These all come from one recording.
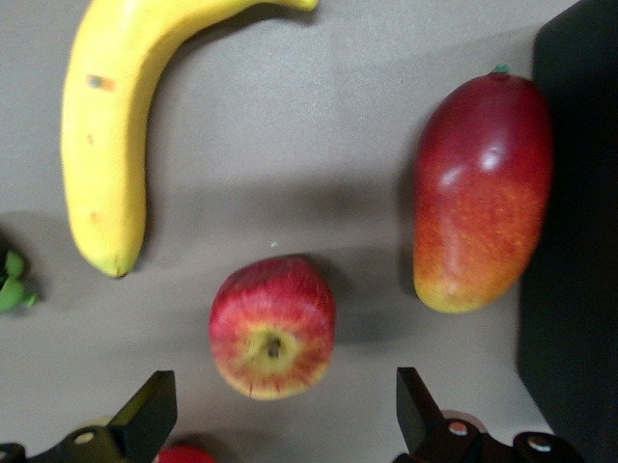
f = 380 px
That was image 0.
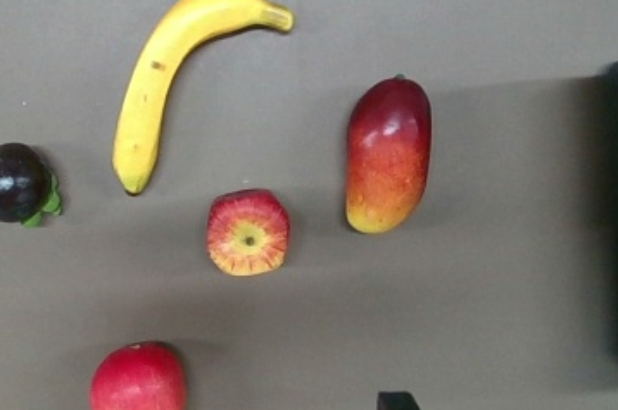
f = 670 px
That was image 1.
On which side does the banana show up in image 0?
left

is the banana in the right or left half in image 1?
left

